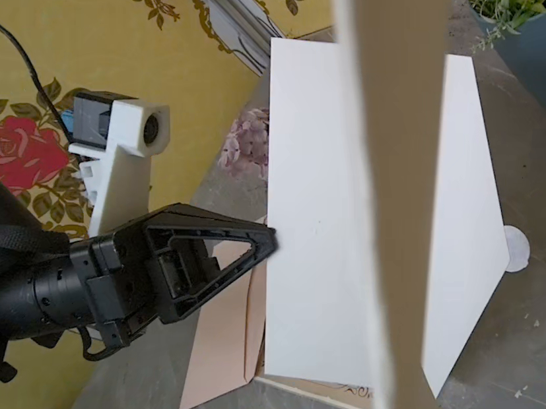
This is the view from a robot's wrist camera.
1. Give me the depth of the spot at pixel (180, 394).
22.5in
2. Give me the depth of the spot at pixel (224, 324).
22.5in
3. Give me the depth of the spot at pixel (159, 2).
34.4in
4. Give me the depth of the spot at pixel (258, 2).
35.9in
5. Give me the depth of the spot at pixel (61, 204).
31.5in
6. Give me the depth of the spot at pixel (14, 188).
30.2in
